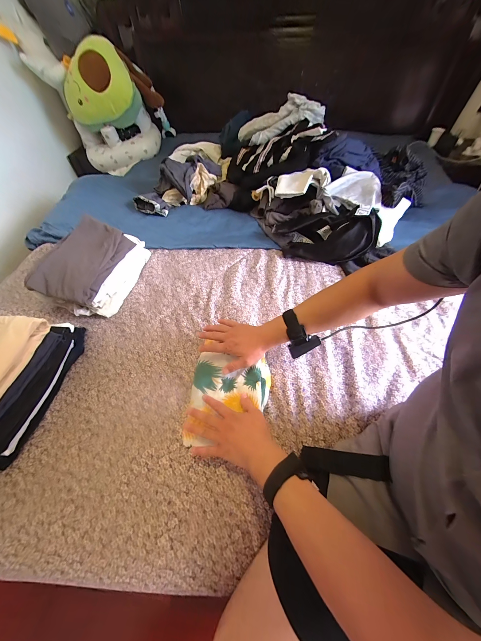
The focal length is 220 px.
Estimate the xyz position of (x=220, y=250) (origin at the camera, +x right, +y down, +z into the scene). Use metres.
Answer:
(-0.069, -0.247, 0.780)

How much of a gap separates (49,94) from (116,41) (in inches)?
17.91

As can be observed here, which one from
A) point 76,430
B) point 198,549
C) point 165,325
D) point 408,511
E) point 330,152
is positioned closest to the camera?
point 408,511

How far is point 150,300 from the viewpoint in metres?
0.66

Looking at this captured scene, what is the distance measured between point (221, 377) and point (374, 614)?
367 millimetres

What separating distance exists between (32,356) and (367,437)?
0.68 meters

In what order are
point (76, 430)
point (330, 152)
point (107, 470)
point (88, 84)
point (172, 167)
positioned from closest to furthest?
point (107, 470), point (76, 430), point (330, 152), point (172, 167), point (88, 84)

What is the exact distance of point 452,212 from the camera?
2.773 feet

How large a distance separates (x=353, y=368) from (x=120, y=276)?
690mm

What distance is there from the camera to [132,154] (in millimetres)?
1258

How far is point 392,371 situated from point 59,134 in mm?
2029

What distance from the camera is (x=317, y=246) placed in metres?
0.69

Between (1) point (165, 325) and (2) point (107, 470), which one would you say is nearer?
(2) point (107, 470)

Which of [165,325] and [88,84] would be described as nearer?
[165,325]

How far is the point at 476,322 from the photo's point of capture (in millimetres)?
204

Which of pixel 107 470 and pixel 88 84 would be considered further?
pixel 88 84

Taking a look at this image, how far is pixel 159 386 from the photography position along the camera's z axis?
0.51 metres

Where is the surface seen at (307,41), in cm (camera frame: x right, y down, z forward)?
(36.7, -153.3, 121.7)

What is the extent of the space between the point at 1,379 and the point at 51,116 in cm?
163.0

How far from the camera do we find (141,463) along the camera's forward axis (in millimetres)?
425

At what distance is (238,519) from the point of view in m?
0.39

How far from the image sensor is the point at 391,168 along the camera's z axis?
76.1 cm

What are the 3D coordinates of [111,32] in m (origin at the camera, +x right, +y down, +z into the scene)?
(-0.678, -1.522, 1.166)
